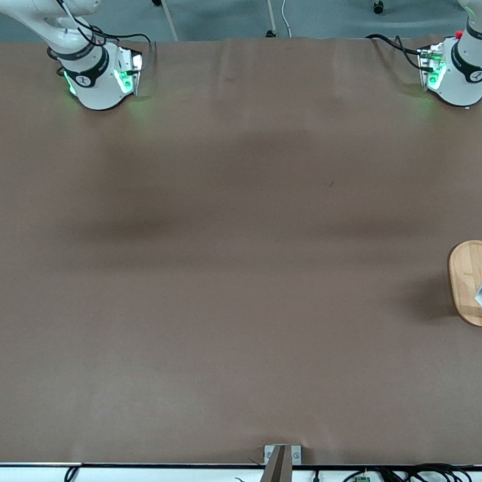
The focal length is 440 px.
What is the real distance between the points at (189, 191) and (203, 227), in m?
0.115
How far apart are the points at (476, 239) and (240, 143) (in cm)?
68.6
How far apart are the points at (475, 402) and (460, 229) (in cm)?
42.5
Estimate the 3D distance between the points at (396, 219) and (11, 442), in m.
1.065
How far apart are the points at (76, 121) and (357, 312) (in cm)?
97.7
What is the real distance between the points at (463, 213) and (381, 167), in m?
0.248
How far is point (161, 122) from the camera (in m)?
1.282
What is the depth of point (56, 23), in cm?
105.0
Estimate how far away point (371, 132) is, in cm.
126.1
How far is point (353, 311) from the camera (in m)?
1.071
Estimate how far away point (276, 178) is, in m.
1.210
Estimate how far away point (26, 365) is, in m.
1.044
